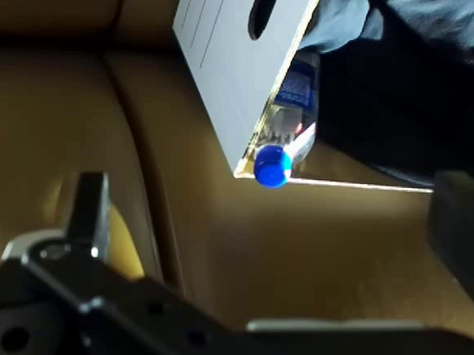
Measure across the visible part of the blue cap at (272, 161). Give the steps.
Physical span ~ 4.0 cm
Edge pixels: (272, 145), (272, 187)
Span in the image = 187 - 145 = 42 px
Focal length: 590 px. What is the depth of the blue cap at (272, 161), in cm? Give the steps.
Distance from the camera = focal length * physical span / span in the image = 590 * 4.0 / 42 = 56.2 cm
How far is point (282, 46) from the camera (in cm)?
52.5
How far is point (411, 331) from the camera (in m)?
0.097
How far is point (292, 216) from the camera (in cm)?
59.9
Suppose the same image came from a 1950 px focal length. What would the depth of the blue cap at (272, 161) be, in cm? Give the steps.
Distance from the camera = focal length * physical span / span in the image = 1950 * 4.0 / 42 = 185.7 cm
